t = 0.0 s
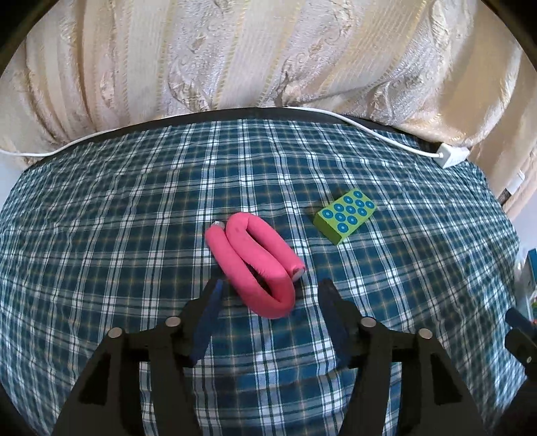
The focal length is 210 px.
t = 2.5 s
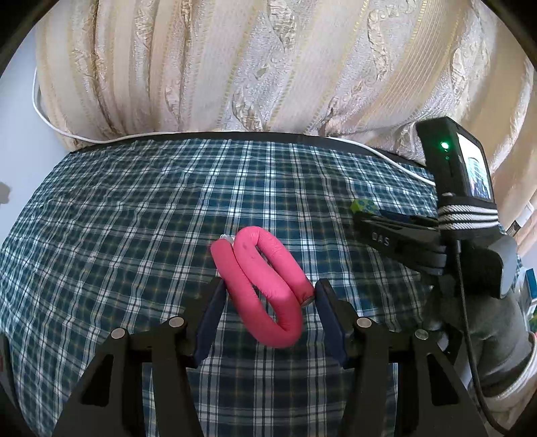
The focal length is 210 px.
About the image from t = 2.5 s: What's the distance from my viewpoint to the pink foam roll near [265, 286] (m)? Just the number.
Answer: 0.111
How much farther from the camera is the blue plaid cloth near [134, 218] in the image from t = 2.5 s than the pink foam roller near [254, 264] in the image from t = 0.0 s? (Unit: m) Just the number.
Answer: 0.075
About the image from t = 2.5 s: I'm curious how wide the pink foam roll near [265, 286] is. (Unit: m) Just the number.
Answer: 0.045
